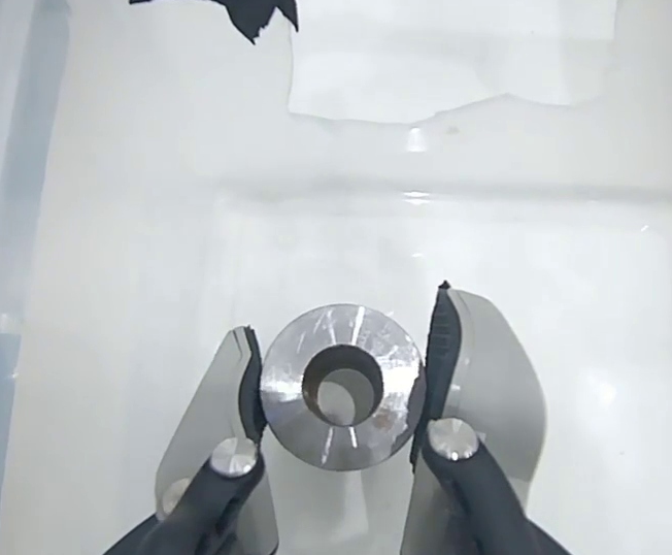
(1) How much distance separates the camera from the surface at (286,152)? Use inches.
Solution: ~6.3 in.
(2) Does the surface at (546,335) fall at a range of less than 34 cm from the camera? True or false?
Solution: True.
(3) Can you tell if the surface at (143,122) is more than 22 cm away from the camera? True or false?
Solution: False.
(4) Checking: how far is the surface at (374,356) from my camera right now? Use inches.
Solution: ~4.4 in.
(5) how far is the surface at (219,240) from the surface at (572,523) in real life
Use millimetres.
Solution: ~150 mm.
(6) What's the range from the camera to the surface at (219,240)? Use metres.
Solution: ~0.175 m.
